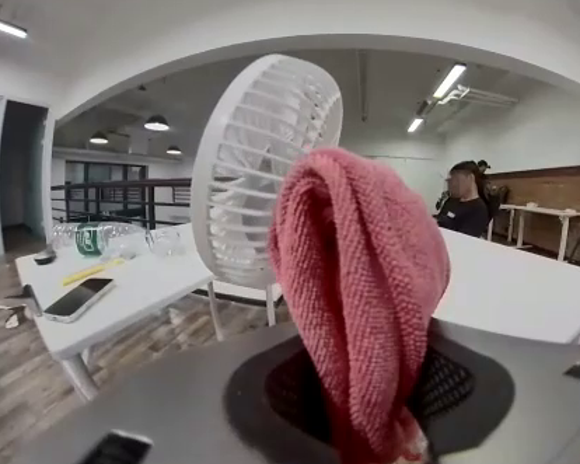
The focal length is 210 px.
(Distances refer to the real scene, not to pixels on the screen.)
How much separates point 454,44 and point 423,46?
247 millimetres

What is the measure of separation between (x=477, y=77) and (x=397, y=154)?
9.316 feet

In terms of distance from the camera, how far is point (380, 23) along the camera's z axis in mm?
1012

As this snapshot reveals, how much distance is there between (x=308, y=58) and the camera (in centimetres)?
307.9

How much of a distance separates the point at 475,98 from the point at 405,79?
1535 millimetres

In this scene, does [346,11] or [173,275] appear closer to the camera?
[173,275]

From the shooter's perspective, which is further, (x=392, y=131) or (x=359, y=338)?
(x=392, y=131)

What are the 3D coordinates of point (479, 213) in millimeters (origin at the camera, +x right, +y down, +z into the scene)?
(1201, -89, 981)

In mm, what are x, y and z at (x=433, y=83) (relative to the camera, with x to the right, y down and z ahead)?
(2742, -3091, 2945)

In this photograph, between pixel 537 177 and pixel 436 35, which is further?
pixel 537 177

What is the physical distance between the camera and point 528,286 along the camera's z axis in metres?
0.235

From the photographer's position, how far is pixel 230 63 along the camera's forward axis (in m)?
3.285

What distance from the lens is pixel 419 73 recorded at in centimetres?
281.3

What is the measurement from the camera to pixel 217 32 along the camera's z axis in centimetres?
147.5

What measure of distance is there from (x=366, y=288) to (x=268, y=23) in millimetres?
2132

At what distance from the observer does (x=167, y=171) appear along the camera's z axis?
23.357ft

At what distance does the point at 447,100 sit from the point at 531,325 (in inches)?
167.94

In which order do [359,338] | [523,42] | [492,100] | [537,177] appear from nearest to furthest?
[359,338] < [523,42] < [537,177] < [492,100]

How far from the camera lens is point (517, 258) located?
0.355 metres

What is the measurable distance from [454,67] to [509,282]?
335.3 centimetres

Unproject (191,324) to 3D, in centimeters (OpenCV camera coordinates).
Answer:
(-72.7, 65.5, 151.0)

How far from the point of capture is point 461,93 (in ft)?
7.167

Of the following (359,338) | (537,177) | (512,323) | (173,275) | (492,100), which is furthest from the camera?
(492,100)
